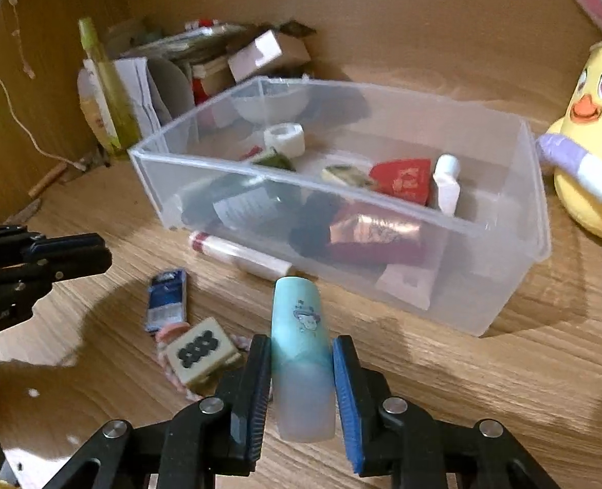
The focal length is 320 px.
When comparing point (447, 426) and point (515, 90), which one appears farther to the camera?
point (515, 90)

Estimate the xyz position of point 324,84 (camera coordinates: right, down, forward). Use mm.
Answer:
(21, -144, 260)

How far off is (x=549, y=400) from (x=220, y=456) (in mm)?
166

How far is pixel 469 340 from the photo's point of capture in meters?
0.15

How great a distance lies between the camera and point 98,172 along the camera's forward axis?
0.38 m

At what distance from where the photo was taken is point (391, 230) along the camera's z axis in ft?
0.45

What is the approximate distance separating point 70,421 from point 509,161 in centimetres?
37.0

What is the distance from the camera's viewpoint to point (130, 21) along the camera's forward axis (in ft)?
1.23

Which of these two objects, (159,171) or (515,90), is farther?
(515,90)

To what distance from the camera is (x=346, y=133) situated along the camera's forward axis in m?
0.29

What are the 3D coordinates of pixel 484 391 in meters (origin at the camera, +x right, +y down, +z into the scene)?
(0.094, 0.073, 0.130)

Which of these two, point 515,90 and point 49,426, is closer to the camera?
point 49,426

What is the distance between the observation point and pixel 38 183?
378 mm

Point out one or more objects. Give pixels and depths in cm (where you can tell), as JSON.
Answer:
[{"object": "pale blue tube", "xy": [301, 358], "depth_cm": 10.4}, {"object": "clear bin", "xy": [484, 280]}, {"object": "table", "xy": [510, 414], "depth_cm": 11.7}]

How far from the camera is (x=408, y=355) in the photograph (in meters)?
0.15

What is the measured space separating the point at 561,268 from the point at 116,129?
50.4 cm

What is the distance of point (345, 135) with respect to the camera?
0.29 meters

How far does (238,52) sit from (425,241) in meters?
0.32
